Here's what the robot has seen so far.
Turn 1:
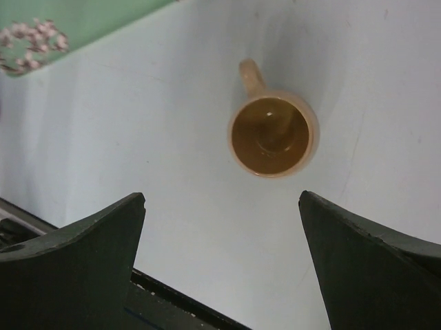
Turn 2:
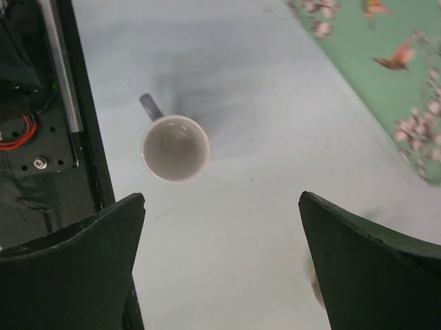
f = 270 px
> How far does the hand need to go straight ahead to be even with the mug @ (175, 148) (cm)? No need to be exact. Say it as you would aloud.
fifteen centimetres
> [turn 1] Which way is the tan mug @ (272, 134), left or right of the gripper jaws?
right
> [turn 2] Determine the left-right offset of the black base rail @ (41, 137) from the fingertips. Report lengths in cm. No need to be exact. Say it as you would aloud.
left: twenty-one centimetres
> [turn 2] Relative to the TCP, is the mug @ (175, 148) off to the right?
no
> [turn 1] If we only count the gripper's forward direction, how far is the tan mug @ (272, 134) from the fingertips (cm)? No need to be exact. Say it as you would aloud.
seventeen centimetres
